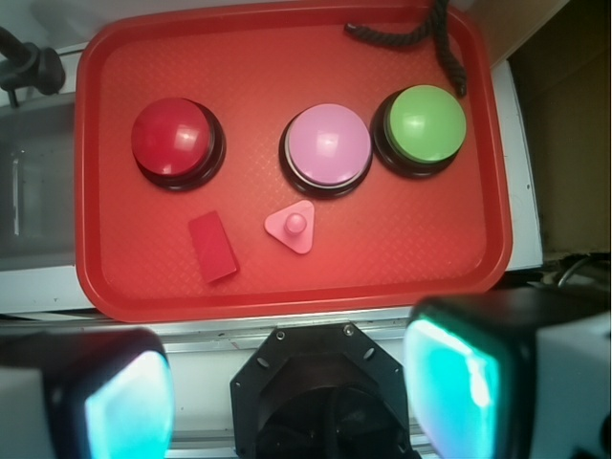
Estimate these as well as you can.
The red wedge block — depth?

Roughly 29.0 cm.

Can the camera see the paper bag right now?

Nope.

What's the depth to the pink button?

Roughly 27.5 cm.

